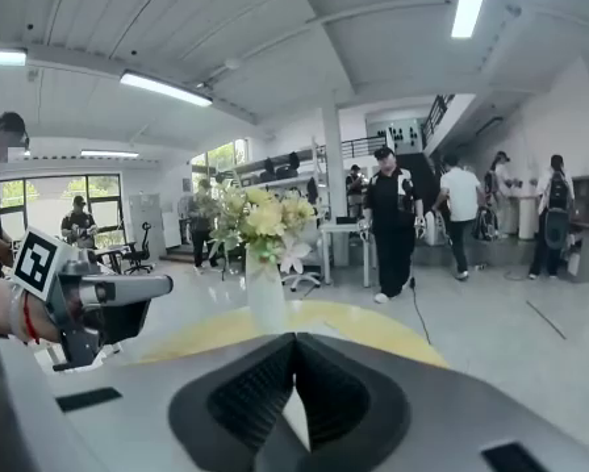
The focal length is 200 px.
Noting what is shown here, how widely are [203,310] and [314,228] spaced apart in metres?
1.828

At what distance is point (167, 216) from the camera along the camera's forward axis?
18.036ft

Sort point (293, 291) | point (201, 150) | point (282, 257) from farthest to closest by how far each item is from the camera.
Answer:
1. point (201, 150)
2. point (293, 291)
3. point (282, 257)

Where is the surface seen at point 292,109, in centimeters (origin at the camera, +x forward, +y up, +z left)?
(332.2, 235.1, 4.9)

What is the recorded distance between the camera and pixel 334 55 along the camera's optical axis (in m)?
1.798

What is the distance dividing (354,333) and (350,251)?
3.146 meters

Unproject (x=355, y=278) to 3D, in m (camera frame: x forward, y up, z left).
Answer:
(2.745, -0.610, -0.881)

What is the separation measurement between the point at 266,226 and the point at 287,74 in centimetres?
313.6

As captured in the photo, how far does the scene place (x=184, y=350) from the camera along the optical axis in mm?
398

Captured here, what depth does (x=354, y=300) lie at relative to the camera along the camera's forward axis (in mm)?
2101

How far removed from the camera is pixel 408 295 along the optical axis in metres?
2.035

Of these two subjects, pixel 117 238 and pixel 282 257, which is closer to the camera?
pixel 282 257

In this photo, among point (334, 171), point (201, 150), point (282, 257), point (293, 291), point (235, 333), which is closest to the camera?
point (282, 257)

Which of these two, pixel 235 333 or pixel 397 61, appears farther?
pixel 397 61

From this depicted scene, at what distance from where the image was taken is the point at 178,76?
6.726 ft

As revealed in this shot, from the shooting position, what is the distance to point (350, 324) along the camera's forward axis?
0.446 meters

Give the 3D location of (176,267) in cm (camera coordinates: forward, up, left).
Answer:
(419.8, -72.8, 272.8)

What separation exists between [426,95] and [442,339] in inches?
131.93

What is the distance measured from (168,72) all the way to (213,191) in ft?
9.912

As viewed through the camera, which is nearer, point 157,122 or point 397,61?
point 397,61

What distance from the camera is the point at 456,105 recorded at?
114.39 inches

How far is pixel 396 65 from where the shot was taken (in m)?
2.115

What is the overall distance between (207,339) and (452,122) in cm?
553.9
